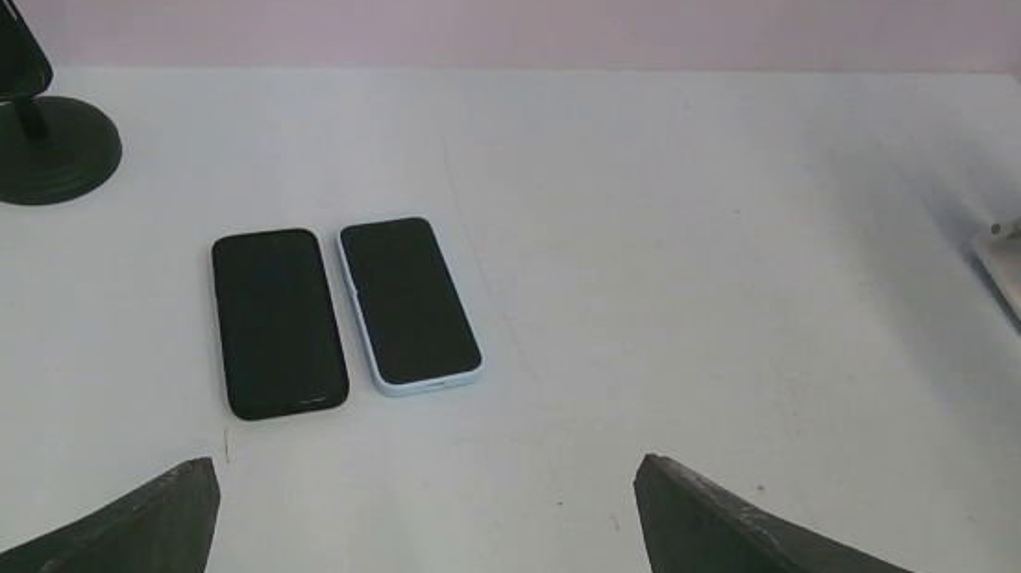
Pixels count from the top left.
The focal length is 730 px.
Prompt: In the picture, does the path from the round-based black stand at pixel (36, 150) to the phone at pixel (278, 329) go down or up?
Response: down

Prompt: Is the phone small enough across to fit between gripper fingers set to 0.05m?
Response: no

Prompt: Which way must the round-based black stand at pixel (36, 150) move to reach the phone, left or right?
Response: right

